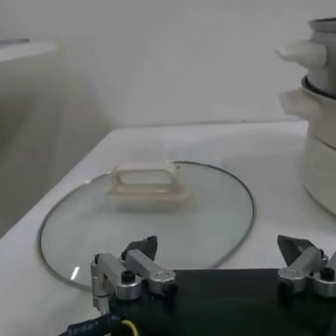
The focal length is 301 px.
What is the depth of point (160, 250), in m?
0.344
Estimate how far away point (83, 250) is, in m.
0.351
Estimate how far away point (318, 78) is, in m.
0.338
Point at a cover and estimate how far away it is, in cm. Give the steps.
Position in the image: (147, 220)
Opposite edges: (37, 240), (253, 201)
Span in pixels = √((253 − 37)² + (240 − 201)²) = 219 px
Actual span ≈ 28.5 cm
Distance from the camera = focal length × actual span / span in pixels = 301 × 28.5 / 219 = 39.2 cm
